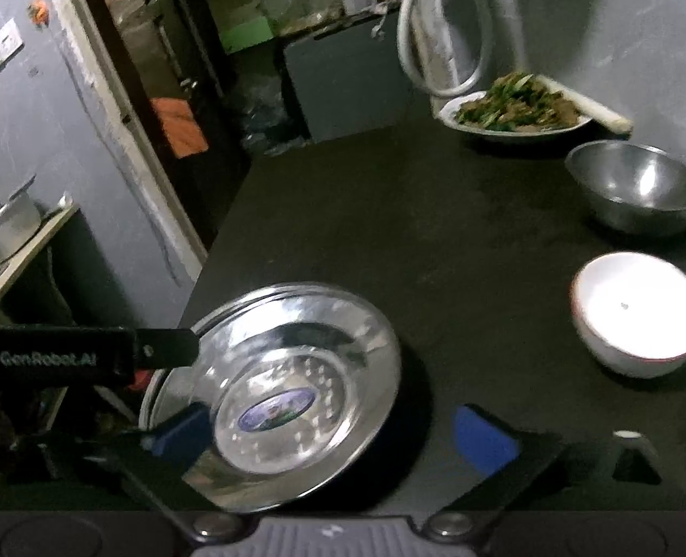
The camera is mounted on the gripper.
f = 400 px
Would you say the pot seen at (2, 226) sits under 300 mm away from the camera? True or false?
False
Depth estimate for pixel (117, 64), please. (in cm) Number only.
77.8
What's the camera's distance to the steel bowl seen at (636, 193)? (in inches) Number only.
11.0
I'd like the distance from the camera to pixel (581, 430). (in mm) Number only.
174
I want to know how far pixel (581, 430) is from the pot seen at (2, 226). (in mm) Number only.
1156
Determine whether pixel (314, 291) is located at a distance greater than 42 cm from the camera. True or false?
False
